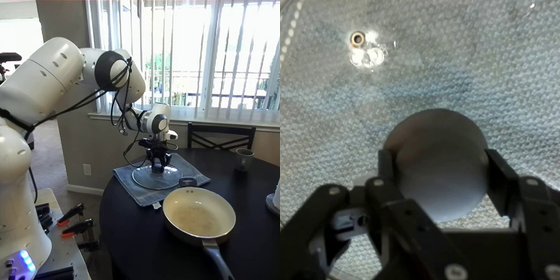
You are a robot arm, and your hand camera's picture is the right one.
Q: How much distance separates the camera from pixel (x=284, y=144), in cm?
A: 18.8 centimeters.
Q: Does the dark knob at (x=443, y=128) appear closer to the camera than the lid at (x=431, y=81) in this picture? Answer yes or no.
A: Yes.
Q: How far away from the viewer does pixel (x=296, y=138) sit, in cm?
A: 18.8 centimeters.
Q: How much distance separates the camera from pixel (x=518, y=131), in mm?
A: 205 millimeters.
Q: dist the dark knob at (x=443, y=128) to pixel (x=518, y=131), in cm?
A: 7.4 centimeters.
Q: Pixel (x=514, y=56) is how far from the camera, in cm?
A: 18.9 centimeters.
